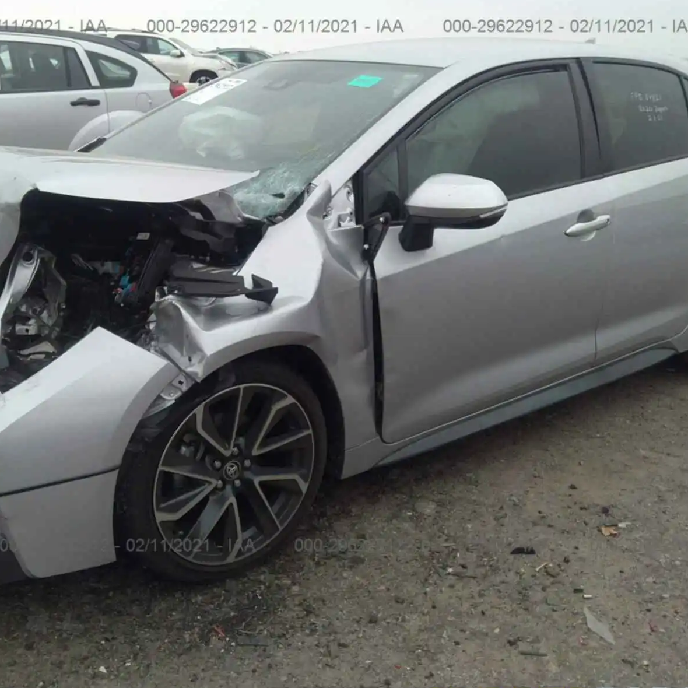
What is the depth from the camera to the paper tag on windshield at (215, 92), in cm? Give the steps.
Edge pixels: (187, 102), (237, 78)
Actual size across the view ≈ 23.5 cm
Apparent size = √((237 - 187)² + (102 - 78)²) = 55 px
Focal length ≈ 890 px
Distance = focal length × actual size / apparent size = 890 × 23.5 / 55 = 380.3 cm
